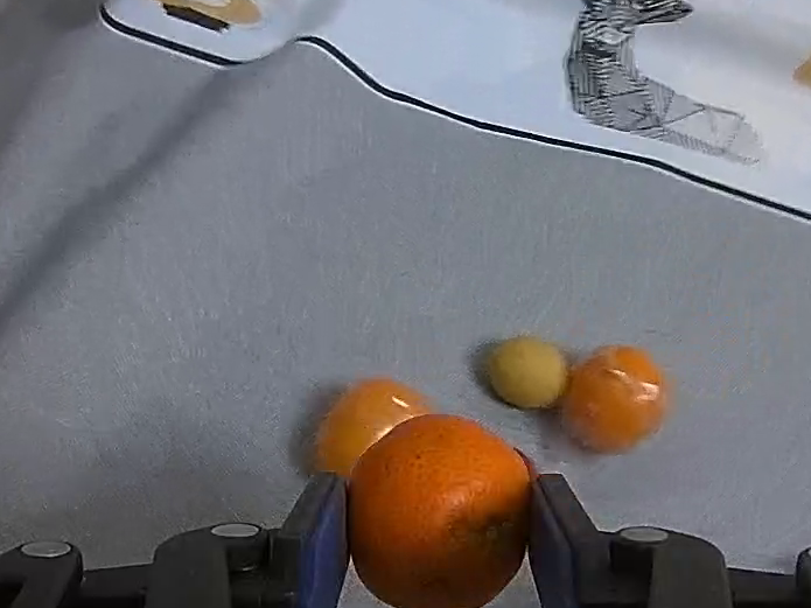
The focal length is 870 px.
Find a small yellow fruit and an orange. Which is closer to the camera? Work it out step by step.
Small yellow fruit: at (528, 370), depth ≈ 31.0 cm
Orange: at (438, 496), depth ≈ 14.2 cm
Depths: 14.2 < 31.0
Closer: orange
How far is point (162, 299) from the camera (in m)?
0.294
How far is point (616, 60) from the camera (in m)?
0.488
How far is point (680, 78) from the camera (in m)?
0.493
